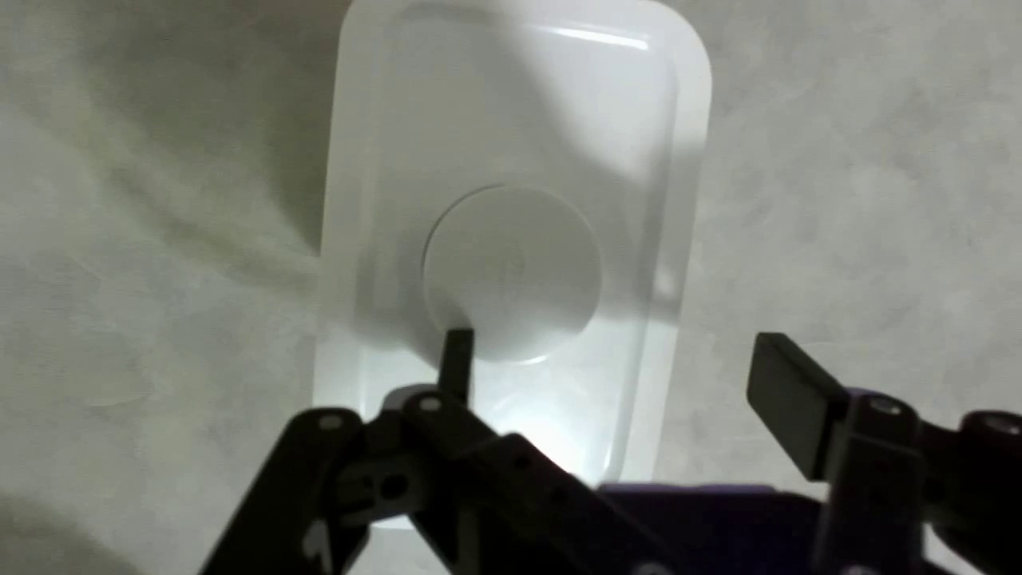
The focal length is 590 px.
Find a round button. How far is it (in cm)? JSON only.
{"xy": [512, 254], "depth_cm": 17.7}
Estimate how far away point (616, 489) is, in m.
0.100
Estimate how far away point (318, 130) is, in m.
0.309
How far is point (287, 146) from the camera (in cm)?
30.8
